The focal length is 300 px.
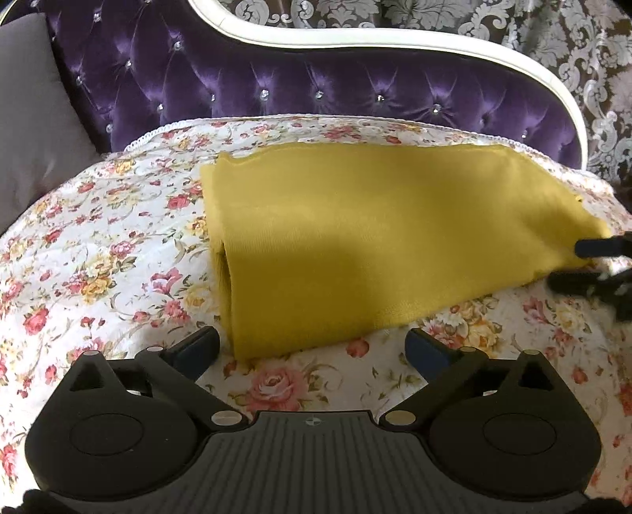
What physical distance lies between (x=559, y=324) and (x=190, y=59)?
0.585m

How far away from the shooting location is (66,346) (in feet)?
0.391

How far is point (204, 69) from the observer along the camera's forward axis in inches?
15.41

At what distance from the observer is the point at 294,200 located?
21.6cm

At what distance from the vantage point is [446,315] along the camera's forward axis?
0.150 m

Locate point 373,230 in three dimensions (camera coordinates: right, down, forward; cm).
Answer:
(4.1, -2.2, 19.6)

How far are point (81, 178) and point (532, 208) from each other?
1.743 ft

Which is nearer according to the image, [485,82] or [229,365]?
[229,365]

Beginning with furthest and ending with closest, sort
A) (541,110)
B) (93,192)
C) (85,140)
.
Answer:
(541,110), (85,140), (93,192)

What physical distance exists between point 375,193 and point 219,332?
6.41 inches

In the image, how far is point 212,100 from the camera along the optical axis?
1.386ft

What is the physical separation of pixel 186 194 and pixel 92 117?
35.9 centimetres

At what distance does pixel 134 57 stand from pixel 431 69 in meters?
0.500

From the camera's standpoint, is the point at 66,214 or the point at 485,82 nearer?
the point at 66,214

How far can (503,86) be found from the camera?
35.2 cm

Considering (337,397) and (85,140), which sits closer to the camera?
(337,397)

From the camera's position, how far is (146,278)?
0.547ft

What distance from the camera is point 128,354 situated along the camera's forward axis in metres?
0.121

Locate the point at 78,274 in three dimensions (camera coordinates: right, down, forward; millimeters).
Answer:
(-174, 8, 167)

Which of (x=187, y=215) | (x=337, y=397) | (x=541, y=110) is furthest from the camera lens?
(x=541, y=110)

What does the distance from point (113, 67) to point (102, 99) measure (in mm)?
62

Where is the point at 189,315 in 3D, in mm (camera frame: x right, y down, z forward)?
(-64, 27, 143)

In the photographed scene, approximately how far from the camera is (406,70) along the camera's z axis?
0.375 m
